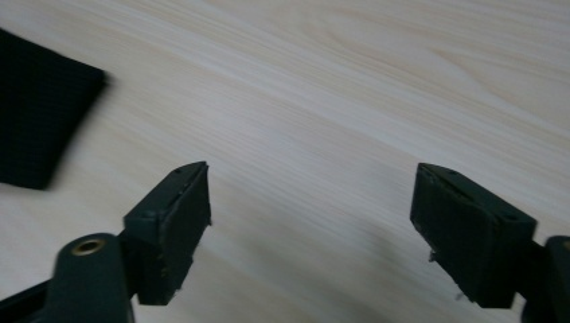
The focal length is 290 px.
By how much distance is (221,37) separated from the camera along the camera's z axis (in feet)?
0.58

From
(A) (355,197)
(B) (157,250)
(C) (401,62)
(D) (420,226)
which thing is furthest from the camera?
(C) (401,62)

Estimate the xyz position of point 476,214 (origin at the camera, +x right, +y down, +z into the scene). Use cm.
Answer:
(4.5, 1.2, 6.8)

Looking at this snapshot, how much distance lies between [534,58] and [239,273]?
185mm

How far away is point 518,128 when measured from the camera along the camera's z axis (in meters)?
0.14

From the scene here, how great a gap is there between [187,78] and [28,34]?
122 mm

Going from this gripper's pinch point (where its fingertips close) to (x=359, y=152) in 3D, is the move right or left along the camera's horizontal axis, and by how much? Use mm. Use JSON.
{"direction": "right", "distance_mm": 26}

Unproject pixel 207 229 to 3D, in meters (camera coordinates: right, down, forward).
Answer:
(-0.032, 0.029, 0.124)

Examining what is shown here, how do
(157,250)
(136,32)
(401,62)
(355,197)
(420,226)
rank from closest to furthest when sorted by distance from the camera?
(157,250) < (420,226) < (355,197) < (401,62) < (136,32)

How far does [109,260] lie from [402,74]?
0.15 meters

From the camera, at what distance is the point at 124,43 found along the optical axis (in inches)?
7.10

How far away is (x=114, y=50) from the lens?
17.8 centimetres

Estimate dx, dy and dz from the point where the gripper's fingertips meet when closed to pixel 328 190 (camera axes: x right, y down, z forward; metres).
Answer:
(0.011, 0.006, 0.016)

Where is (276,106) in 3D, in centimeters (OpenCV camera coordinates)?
(-0.4, -2.8, 15.1)

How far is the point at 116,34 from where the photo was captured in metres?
0.18

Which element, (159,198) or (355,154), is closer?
(159,198)

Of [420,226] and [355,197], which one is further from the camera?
[355,197]

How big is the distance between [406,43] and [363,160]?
0.266 ft

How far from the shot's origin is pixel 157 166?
139 millimetres

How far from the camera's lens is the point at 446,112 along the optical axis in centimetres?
14.3

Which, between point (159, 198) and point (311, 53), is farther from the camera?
point (311, 53)

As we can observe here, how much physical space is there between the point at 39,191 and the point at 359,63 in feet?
0.57

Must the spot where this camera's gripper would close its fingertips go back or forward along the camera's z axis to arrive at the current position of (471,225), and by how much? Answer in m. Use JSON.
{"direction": "back", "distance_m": 0.043}

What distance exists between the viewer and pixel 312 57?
165 mm

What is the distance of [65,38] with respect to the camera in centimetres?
18.7

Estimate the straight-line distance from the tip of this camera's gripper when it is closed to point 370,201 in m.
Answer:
0.03

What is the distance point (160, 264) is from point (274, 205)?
0.07m
